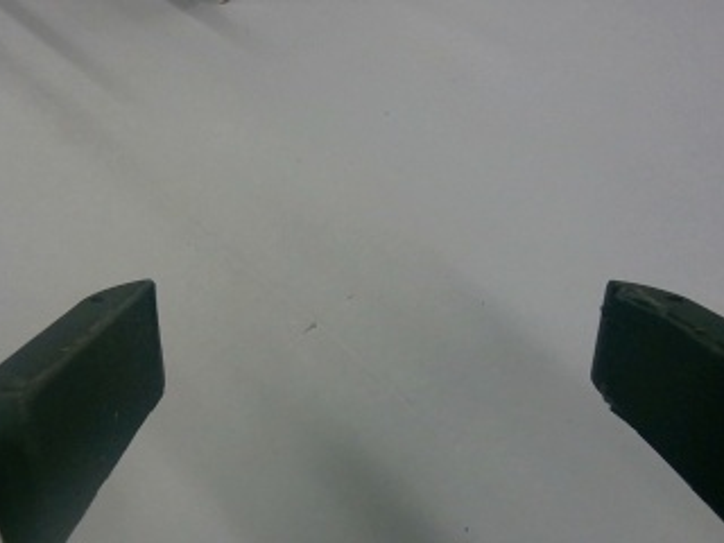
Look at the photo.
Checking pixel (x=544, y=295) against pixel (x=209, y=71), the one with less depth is pixel (x=544, y=295).
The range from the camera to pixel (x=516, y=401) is 17 centimetres.
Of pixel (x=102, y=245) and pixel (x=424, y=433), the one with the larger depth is pixel (x=102, y=245).
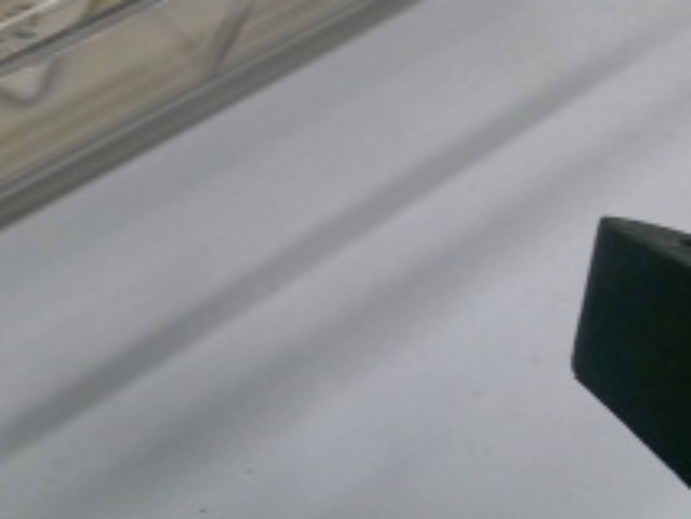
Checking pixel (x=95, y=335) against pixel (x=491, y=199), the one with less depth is pixel (x=95, y=335).
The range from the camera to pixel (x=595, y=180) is 22 centimetres.
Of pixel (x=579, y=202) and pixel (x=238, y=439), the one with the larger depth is pixel (x=579, y=202).
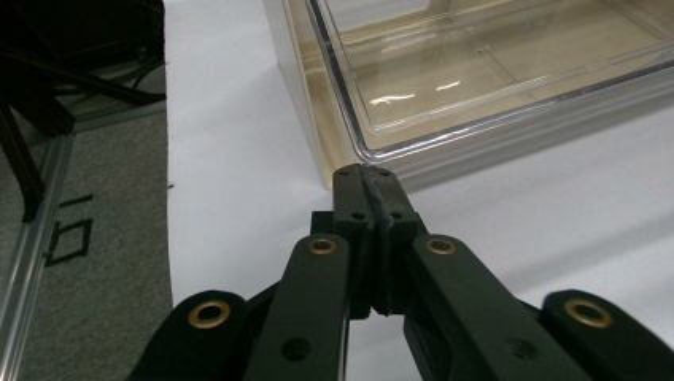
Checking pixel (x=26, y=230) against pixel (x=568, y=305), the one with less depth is pixel (x=568, y=305).
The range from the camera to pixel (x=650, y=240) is 16 centimetres.
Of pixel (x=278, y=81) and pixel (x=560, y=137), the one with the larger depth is pixel (x=278, y=81).
